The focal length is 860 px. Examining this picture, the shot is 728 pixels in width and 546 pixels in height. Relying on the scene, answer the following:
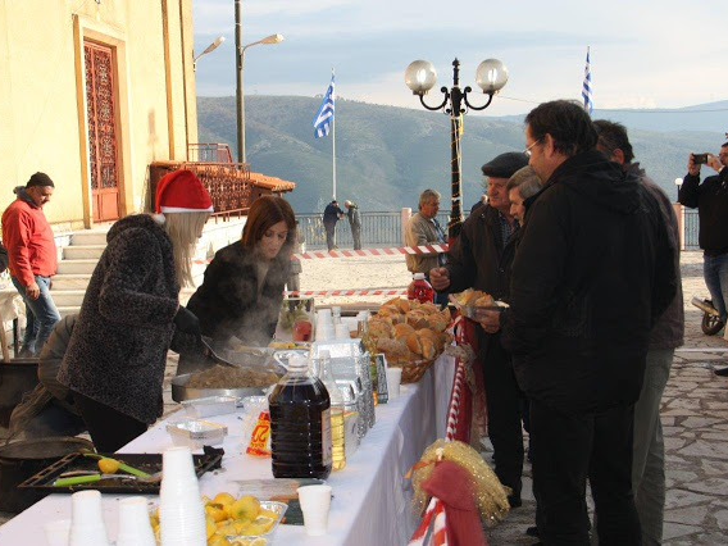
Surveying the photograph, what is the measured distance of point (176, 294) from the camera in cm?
384

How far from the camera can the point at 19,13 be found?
13.3 m

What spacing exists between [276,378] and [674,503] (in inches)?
119

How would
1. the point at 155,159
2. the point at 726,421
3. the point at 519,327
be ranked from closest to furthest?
1. the point at 519,327
2. the point at 726,421
3. the point at 155,159

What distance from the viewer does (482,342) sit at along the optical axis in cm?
518

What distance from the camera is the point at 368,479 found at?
2.86m

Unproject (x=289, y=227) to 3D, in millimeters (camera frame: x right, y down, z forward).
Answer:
(-428, -259, 4904)

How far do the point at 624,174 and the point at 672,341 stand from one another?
3.25ft

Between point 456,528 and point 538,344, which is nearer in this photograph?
point 456,528

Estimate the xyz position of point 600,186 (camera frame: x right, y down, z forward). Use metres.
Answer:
(0.87, -0.32, 3.17)

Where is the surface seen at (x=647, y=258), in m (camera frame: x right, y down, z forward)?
(1.08, -0.06, 3.30)

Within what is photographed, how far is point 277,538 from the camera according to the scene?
92.4 inches

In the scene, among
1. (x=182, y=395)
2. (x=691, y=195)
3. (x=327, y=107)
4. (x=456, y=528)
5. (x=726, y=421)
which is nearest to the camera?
(x=456, y=528)

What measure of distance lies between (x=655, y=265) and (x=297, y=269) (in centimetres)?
902

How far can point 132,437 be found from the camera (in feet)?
12.3

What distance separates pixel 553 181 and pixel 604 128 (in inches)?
47.4

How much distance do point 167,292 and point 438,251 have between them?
664 centimetres

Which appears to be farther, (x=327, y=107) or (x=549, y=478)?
(x=327, y=107)

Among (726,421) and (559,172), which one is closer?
(559,172)

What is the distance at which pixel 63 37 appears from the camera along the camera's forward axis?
1513 centimetres

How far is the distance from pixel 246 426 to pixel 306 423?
1.96ft

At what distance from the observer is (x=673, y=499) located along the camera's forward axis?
18.3 ft

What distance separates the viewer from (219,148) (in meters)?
23.6
